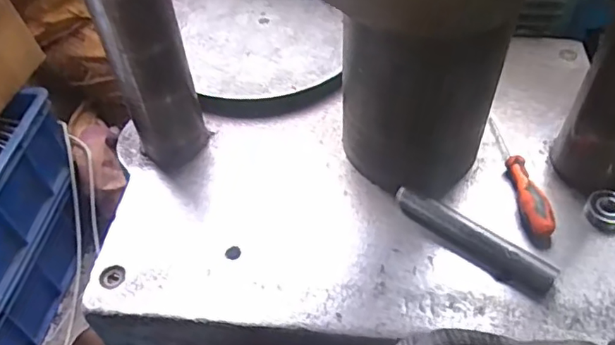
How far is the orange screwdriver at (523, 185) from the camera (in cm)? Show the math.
Edge pixels: (488, 118), (551, 235)
True span across the view ≈ 12.2 cm
Apparent span = sqrt((551 - 488)^2 + (235 - 118)^2) = 133 px
Focal length ≈ 550 px
Depth = focal length * true span / apparent span = 550 * 12.2 / 133 = 50.5 cm
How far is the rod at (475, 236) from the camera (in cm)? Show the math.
Edge pixels: (396, 197), (552, 286)
True span across the view ≈ 14.9 cm
Apparent span = sqrt((552 - 396)^2 + (286 - 197)^2) = 180 px
Depth = focal length * true span / apparent span = 550 * 14.9 / 180 = 45.5 cm
